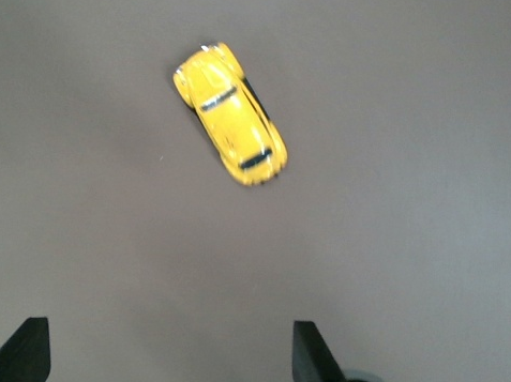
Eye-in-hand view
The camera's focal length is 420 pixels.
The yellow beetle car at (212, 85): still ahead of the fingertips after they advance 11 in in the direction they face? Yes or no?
No

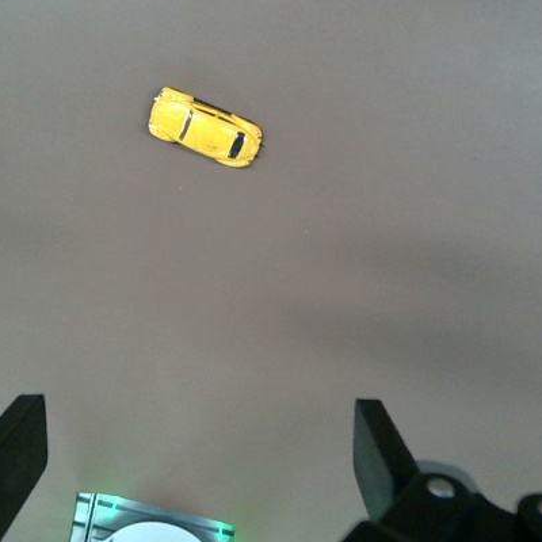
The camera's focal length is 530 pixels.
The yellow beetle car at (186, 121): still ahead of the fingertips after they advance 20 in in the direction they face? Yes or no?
No

